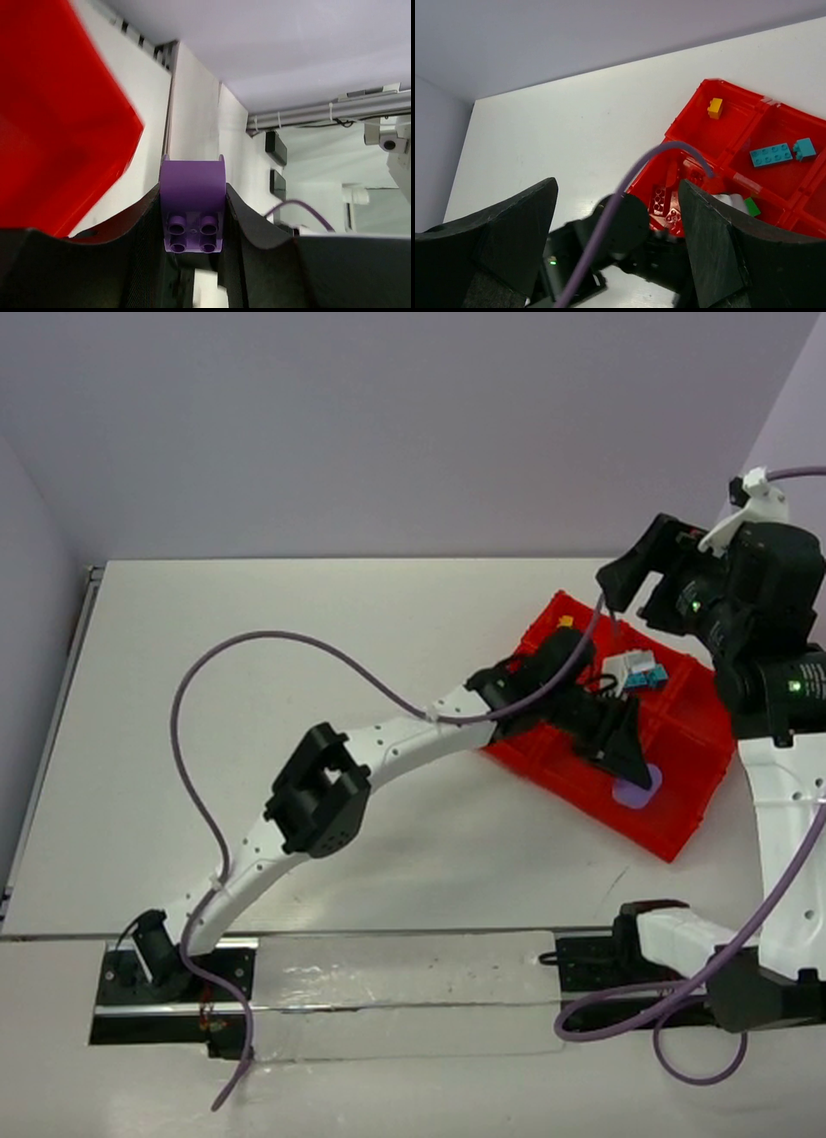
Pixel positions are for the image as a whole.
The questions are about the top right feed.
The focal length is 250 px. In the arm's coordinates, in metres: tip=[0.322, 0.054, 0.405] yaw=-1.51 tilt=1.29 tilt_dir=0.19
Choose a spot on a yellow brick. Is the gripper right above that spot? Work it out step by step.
Yellow brick: pixel (715, 107)
Where the gripper would land: (709, 232)
Offset right in the image ≈ 0.047 m
Offset up in the image ≈ 0.240 m
Image right, in the arm's axes = (cos(yaw), sin(yaw)) = (cos(-1.51), sin(-1.51)) = (0.061, -0.998)
Image up, in the arm's axes = (-sin(yaw), cos(yaw)) = (0.998, 0.061)
Move = offset right × image right + offset up × image up = 0.047 × (0.061, -0.998) + 0.240 × (0.998, 0.061) = (0.242, -0.032) m
Goal = tip + move = (0.322, 0.054) + (0.242, -0.032) = (0.564, 0.022) m
Distance to move = √(0.242² + (-0.032)²) = 0.244 m
Lined up (within 0.02 m)? 0.244 ≥ 0.02, so no
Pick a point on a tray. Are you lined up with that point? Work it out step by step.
Tray: pixel (691, 123)
Where the gripper would land: (709, 232)
Offset right in the image ≈ -0.003 m
Offset up in the image ≈ 0.213 m
Image right, in the arm's axes = (cos(yaw), sin(yaw)) = (cos(-1.51), sin(-1.51)) = (0.061, -0.998)
Image up, in the arm's axes = (-sin(yaw), cos(yaw)) = (0.998, 0.061)
Move = offset right × image right + offset up × image up = -0.003 × (0.061, -0.998) + 0.213 × (0.998, 0.061) = (0.212, 0.016) m
Goal = tip + move = (0.322, 0.054) + (0.212, 0.016) = (0.534, 0.070) m
Distance to move = √(0.212² + 0.016²) = 0.213 m
Lined up (within 0.02 m)? 0.213 ≥ 0.02, so no
